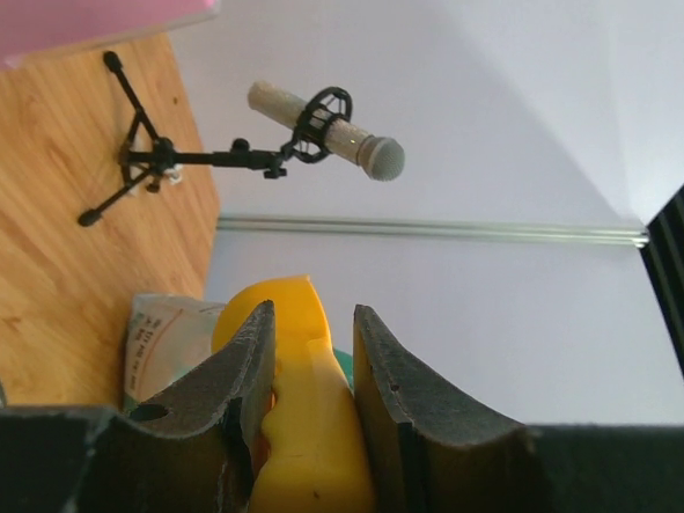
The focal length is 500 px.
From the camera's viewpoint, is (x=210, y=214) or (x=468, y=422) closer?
(x=468, y=422)

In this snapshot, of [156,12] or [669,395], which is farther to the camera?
[669,395]

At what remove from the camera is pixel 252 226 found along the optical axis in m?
1.125

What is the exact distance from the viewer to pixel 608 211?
1101 mm

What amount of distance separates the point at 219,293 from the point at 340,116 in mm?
578

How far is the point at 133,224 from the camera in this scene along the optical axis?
63.7 centimetres

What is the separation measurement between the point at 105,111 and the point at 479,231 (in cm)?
80.6

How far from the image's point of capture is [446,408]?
0.079m

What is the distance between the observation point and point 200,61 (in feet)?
2.552

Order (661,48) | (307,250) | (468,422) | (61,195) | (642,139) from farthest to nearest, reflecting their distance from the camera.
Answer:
(307,250)
(642,139)
(661,48)
(61,195)
(468,422)

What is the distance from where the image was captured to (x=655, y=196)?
1.054m

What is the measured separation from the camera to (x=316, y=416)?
11.2 cm

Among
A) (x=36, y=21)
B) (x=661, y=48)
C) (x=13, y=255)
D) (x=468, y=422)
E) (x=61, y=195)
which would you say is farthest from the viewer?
(x=661, y=48)

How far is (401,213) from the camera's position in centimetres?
111.6

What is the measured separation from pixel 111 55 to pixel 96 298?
0.268m

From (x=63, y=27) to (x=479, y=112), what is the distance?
728 mm

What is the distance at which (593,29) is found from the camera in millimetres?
732

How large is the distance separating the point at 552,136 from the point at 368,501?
939 millimetres

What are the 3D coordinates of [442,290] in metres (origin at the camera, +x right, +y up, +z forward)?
(0.208, -0.070, 1.054)

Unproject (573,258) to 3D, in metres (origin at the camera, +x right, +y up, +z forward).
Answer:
(0.493, -0.005, 1.085)

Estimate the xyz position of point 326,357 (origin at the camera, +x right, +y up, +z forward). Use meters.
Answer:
(-0.004, -0.027, 0.137)

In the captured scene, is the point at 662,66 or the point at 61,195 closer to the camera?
the point at 61,195

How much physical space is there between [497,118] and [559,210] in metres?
0.329
